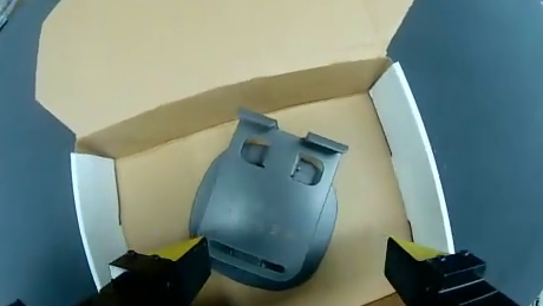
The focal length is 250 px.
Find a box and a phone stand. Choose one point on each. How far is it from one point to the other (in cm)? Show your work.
Box: at (412, 160), depth ≈ 13.7 cm
Phone stand: at (262, 201), depth ≈ 13.7 cm
Offset in the image plane ≈ 9.1 cm
Depth offset = 13.7 − 13.7 = 0.0 cm
Straight-line distance = √(offset in the image plane² + depth offset²) = √(9.1² + 0.0²) = 9.1 cm
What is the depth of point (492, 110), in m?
0.173
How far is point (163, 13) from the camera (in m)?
0.112
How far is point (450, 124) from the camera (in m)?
0.167
